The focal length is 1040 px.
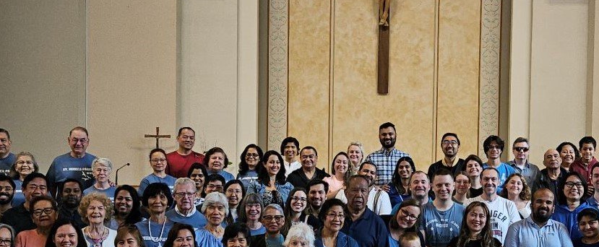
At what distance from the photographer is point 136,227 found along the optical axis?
18.2 feet

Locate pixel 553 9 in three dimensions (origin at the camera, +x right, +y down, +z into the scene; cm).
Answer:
(254, -114, 1034)

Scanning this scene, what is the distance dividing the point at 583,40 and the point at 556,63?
37 cm

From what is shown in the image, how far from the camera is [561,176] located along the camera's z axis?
23.6 ft

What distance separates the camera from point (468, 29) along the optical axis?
10681 millimetres

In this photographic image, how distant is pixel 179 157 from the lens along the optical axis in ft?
27.0

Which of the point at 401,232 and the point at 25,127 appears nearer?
the point at 401,232

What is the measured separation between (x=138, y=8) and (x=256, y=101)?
4.87ft

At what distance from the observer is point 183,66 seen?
10.6 meters

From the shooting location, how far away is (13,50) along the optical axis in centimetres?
1053

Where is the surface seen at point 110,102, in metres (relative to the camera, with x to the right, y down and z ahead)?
(-1.87, -0.20, 10.53)

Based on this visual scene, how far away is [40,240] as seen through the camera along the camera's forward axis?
5.76 meters

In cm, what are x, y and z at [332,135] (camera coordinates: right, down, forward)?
(34, 12, 1072)

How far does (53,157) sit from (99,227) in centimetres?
485

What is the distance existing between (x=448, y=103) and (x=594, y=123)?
1485mm

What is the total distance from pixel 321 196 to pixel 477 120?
189 inches

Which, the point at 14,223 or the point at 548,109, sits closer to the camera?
the point at 14,223

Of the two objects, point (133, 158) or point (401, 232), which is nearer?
point (401, 232)

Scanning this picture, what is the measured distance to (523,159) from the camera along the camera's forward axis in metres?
7.79

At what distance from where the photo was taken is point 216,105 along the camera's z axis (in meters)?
10.5

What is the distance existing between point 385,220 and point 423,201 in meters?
0.29
